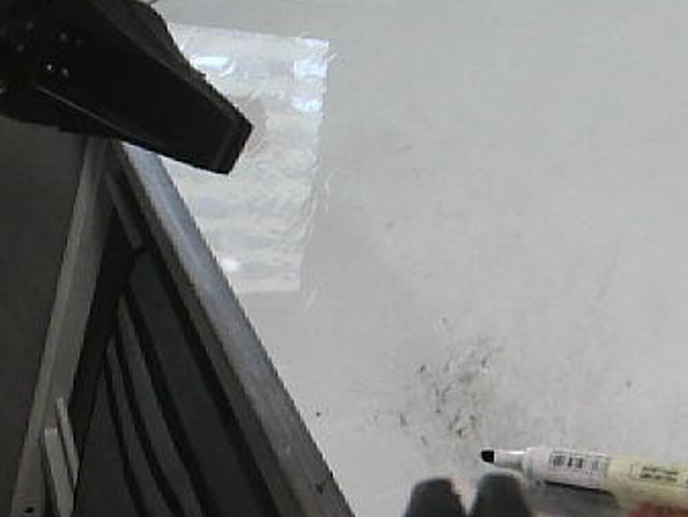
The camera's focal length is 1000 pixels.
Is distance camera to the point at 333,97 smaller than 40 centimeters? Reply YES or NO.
NO

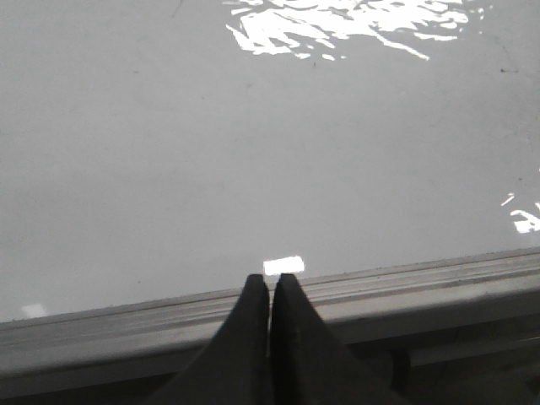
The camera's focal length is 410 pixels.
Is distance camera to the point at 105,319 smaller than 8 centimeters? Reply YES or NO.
NO

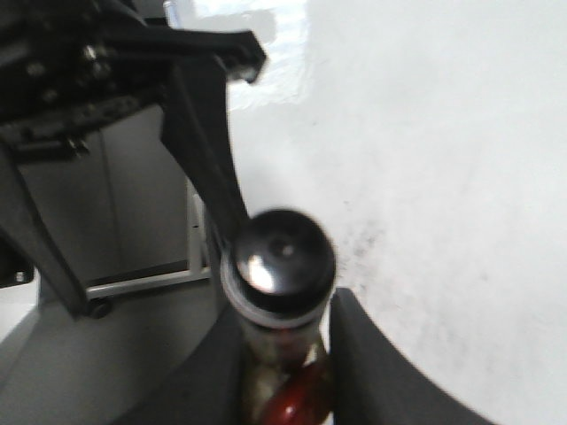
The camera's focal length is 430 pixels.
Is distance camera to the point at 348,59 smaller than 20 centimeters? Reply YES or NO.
NO

